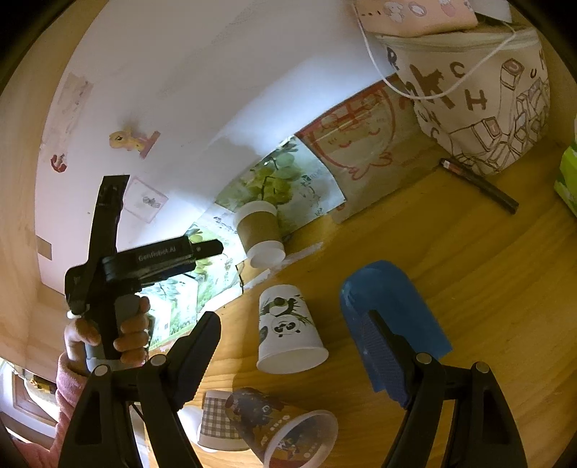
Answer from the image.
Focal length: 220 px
[request] Which is nearer to bumping into the top border of the picture: the blue cup at pixel (x=391, y=313) or the dark printed cup at pixel (x=284, y=426)?
[reply] the blue cup
[request] If this photo were printed on thin paper and viewed from the front, which side would the blue cup at pixel (x=391, y=313) be on, right or left?
[reply] right
[request] Pushing a blind up over this picture from the bottom, which disappears first: the dark printed cup at pixel (x=284, y=426) or the white panda cup at pixel (x=288, y=332)?
[reply] the dark printed cup
